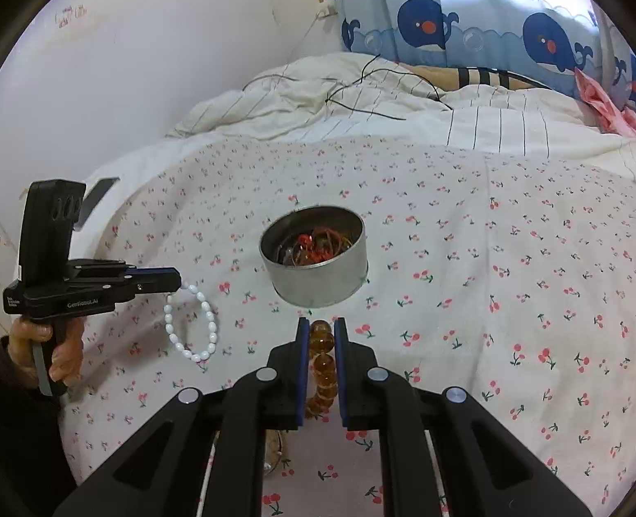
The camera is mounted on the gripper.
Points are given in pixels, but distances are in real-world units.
| pixel 262,297 to pixel 469,304 dist | 7 inches |
| front-most of pixel 262,297, pixel 469,304 | Pixel 469,304 |
| measured depth of pixel 260,293 | 10 inches |
| pixel 480,429 z-depth | 2 inches |
| nearer item, pixel 297,290 vs pixel 307,230 | Pixel 297,290 |
